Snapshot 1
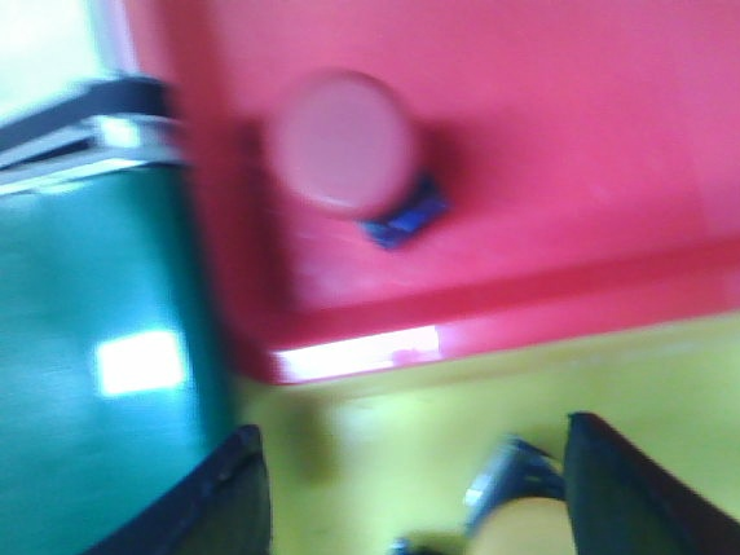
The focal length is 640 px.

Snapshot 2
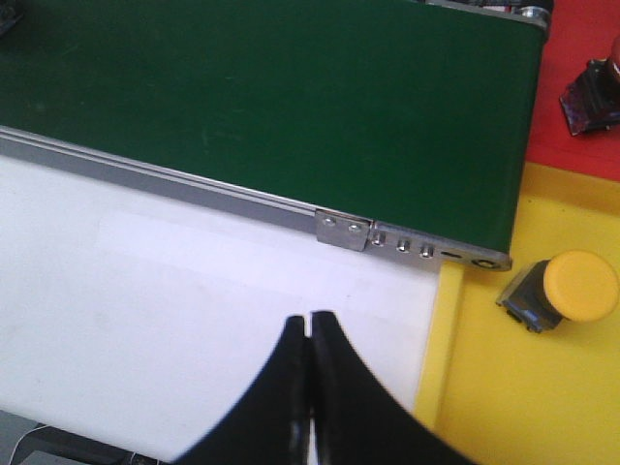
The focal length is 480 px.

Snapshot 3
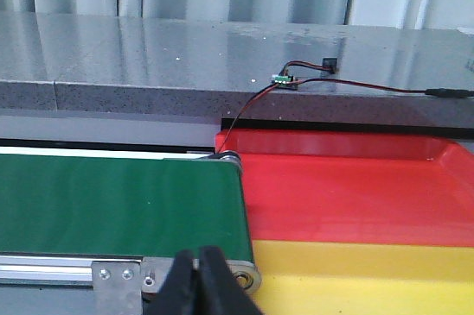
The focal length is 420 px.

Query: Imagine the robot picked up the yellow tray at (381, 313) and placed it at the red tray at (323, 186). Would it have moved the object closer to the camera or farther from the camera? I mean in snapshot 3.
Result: Farther.
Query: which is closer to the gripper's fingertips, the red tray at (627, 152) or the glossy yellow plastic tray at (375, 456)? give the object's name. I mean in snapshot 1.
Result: The glossy yellow plastic tray.
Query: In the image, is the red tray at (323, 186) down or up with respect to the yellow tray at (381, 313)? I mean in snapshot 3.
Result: Up.
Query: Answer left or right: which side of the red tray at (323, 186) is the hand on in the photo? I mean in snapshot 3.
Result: Left.
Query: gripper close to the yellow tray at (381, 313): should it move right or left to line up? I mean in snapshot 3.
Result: Right.
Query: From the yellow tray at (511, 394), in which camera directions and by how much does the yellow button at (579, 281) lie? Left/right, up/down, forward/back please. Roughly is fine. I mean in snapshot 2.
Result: Right 1 inch, up 3 inches, back 2 inches.
